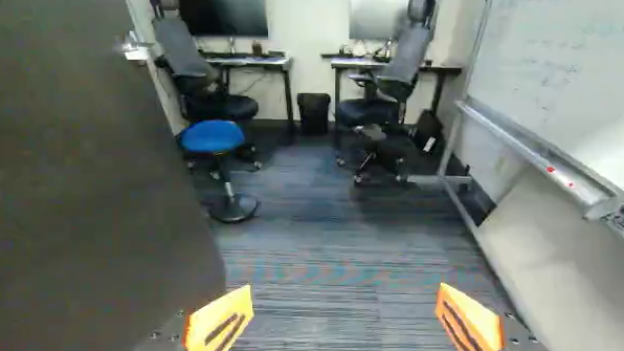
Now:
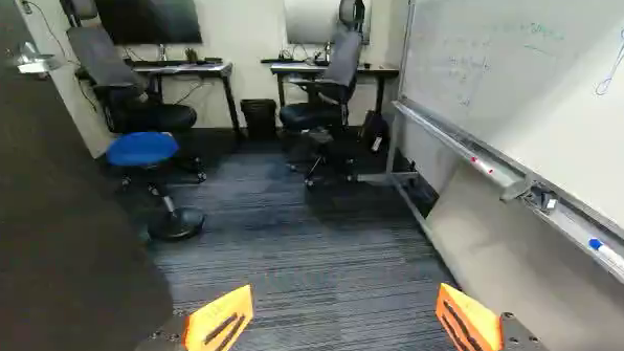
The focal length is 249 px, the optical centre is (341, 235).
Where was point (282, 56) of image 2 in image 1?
[342, 51]
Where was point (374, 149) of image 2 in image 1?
[425, 150]
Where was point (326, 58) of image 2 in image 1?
[386, 54]
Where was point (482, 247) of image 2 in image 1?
[544, 266]
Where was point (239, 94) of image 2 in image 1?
[296, 88]
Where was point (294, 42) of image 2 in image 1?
[355, 37]
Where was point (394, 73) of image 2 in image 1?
[456, 71]
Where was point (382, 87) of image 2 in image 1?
[441, 85]
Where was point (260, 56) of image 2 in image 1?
[320, 50]
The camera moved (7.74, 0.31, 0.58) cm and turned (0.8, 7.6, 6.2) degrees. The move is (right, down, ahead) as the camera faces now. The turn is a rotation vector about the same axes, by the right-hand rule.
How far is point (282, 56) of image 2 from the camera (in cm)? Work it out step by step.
Match in image 1: (342, 51)
Lens distortion: small
Without the rotation = (342, 51) rotated by (-0.8, -7.6, -6.2) degrees = (289, 57)
Disparity in x = 289 − 282 = 7 px, too small to triangulate
Depth by eye ≈ 261.7 cm
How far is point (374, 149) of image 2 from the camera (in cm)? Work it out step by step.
Match in image 1: (425, 150)
Lens distortion: small
Without the rotation = (425, 150) rotated by (-0.8, -7.6, -6.2) degrees = (380, 150)
Disparity in x = 380 − 374 = 6 px, too small to triangulate
Depth by eye ≈ 270.7 cm
